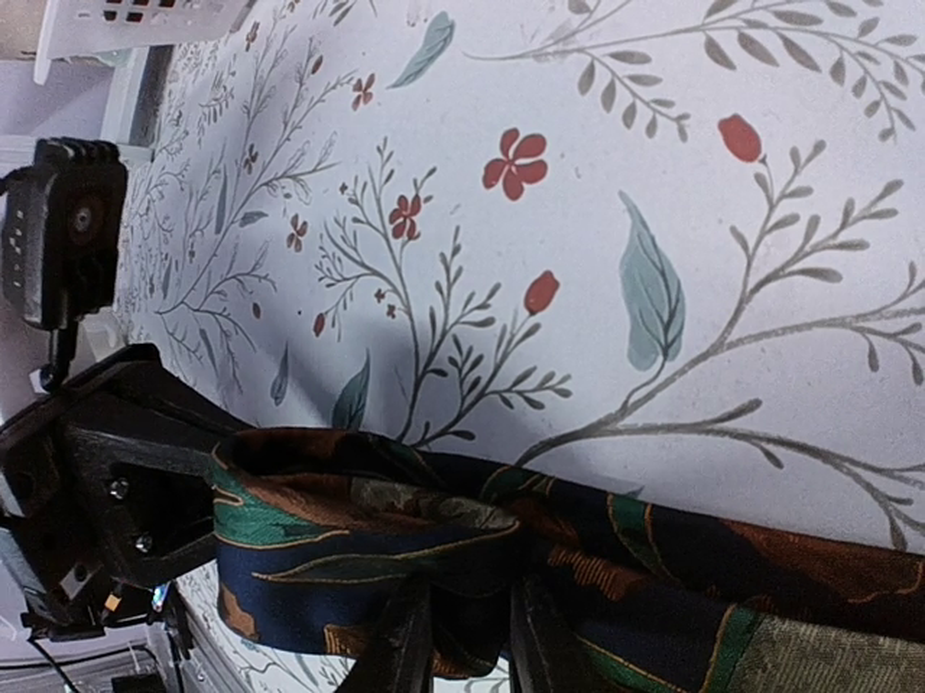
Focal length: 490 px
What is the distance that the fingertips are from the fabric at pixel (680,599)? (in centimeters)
4.3
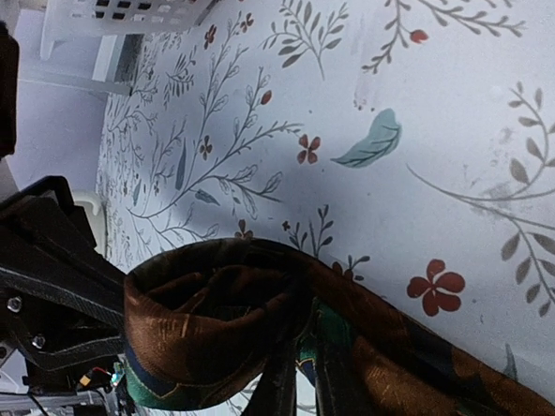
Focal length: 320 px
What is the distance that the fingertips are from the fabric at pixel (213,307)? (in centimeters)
3.3
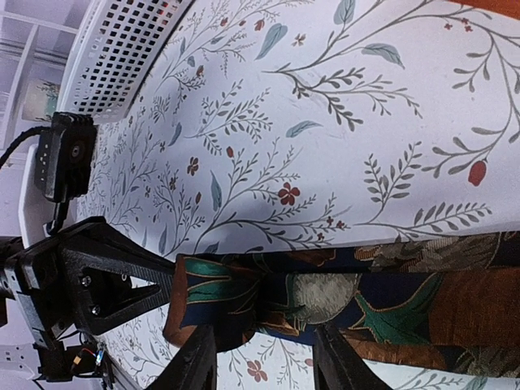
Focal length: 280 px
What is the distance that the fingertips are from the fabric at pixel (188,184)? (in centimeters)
16.4
